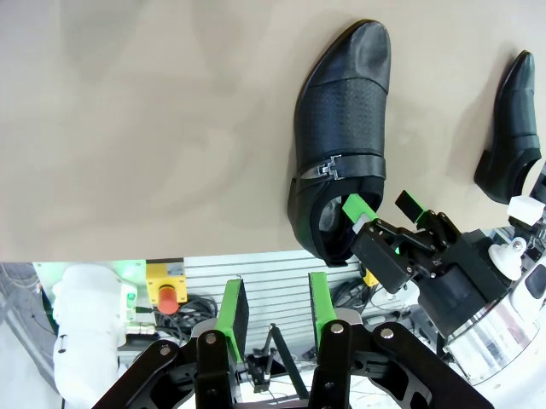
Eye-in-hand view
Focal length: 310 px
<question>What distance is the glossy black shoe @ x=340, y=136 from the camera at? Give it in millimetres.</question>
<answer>297 mm</answer>
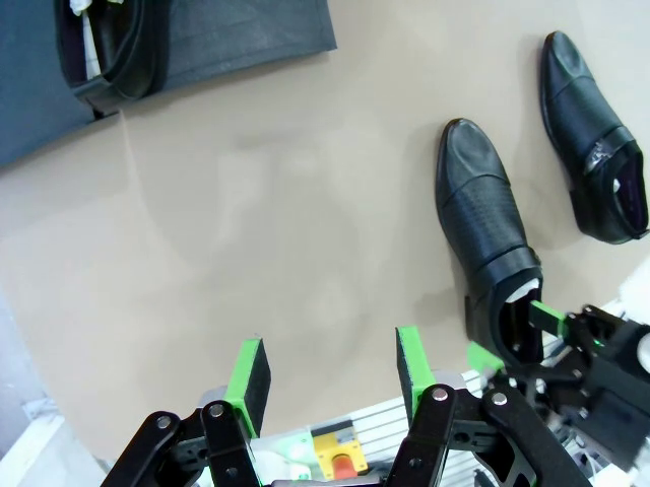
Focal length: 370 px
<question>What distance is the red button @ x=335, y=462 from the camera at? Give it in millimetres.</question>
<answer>517 mm</answer>
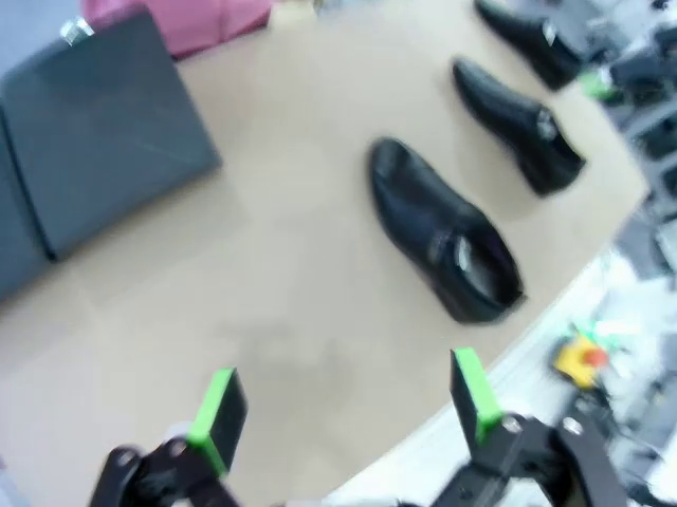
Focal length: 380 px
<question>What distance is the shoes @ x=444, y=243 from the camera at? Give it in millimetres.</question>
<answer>405 mm</answer>
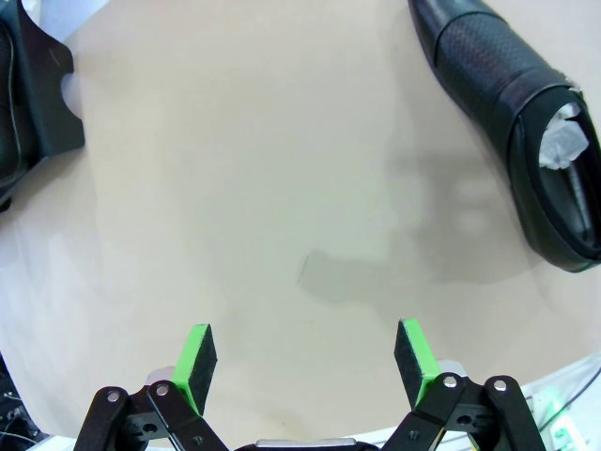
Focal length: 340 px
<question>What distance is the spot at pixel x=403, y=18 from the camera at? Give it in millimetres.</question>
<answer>257 mm</answer>
